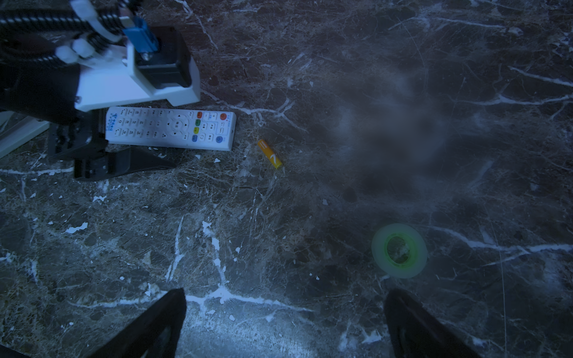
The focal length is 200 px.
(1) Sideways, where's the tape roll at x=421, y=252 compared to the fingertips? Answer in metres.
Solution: Right 0.141 m
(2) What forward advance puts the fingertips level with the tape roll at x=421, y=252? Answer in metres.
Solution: ~0.090 m
